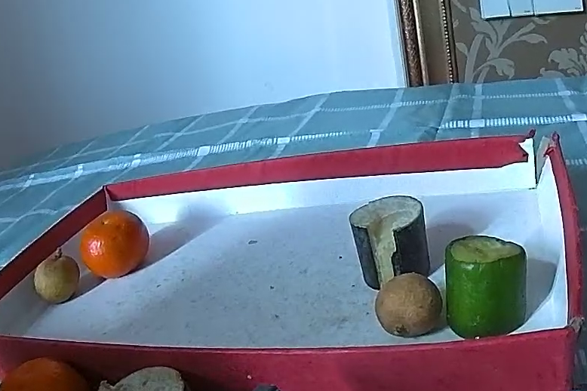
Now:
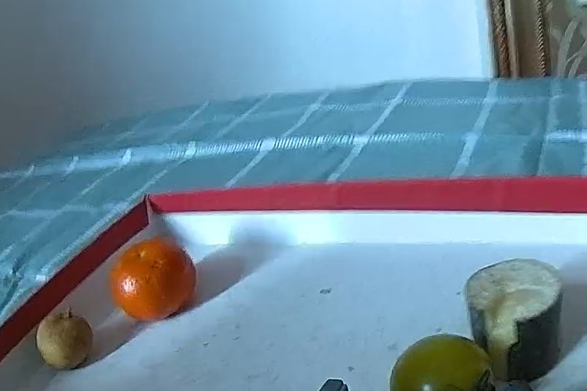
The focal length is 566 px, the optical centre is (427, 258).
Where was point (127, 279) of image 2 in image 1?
[94, 243]
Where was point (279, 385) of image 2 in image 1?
[216, 301]
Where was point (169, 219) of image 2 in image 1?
[124, 203]
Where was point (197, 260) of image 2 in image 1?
[150, 231]
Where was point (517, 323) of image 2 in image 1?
[394, 234]
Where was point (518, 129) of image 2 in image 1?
[417, 123]
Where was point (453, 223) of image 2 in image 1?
[353, 186]
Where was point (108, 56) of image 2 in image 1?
[54, 87]
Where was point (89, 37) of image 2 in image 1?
[36, 69]
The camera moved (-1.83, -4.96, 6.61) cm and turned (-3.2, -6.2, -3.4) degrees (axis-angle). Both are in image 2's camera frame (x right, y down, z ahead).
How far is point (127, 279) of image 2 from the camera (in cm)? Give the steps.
Same point in image 1: (94, 243)
Lens distortion: too large to triangulate
Depth ≈ 25.2 cm
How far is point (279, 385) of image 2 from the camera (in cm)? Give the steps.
Same point in image 1: (216, 301)
Lens distortion: too large to triangulate
Depth ≈ 22.1 cm
